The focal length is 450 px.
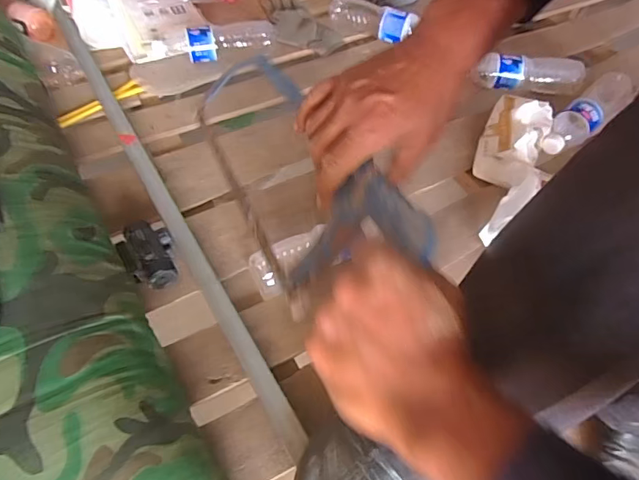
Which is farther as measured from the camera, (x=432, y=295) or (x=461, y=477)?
(x=432, y=295)

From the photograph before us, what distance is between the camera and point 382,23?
3.112ft

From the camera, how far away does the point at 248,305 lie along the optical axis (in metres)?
0.630

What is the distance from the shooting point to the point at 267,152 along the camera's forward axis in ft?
2.570

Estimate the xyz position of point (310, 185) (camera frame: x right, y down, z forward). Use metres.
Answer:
(-0.015, -0.091, 0.751)

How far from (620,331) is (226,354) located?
1.494 feet

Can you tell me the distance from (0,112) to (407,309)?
600mm

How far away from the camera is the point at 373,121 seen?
0.336 metres

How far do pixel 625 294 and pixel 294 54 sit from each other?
0.874 meters

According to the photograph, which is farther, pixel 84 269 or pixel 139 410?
pixel 84 269

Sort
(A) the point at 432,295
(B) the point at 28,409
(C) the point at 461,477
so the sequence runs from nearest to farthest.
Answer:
(C) the point at 461,477 < (A) the point at 432,295 < (B) the point at 28,409

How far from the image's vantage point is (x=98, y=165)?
0.765 meters

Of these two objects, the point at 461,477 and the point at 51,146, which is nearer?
the point at 461,477

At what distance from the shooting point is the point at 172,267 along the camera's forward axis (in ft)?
2.007

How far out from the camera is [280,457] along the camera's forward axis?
516 millimetres

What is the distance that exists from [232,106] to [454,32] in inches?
23.64

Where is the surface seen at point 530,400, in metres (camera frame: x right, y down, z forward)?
(0.134, 0.102, 0.288)

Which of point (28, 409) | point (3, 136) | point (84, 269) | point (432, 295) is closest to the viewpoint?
point (432, 295)

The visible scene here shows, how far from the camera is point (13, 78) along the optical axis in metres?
0.657

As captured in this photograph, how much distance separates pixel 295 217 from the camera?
0.699 metres

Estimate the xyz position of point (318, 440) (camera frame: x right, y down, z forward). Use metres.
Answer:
(-0.001, 0.218, 0.495)

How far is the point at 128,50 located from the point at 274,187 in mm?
481

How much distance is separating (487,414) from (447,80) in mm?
236
